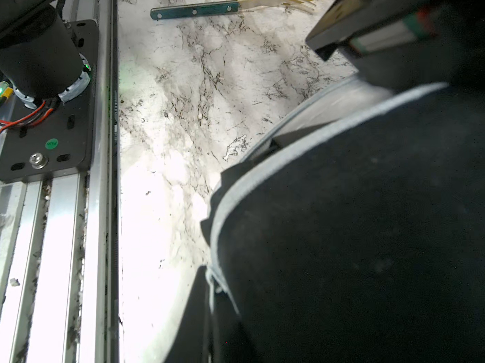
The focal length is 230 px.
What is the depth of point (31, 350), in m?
0.142
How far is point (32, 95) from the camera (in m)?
0.218
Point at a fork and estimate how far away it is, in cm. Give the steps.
Position in the image: (296, 0)
Opposite edges: (173, 5), (313, 0)
Size in pixels = √((313 - 173)² + (5 - 0)²) = 140 px
Actual size ≈ 20.7 cm
Distance from the camera = focal length · actual size / size in pixels = 230 · 20.7 / 140 = 34.0 cm
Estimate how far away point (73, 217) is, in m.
0.184
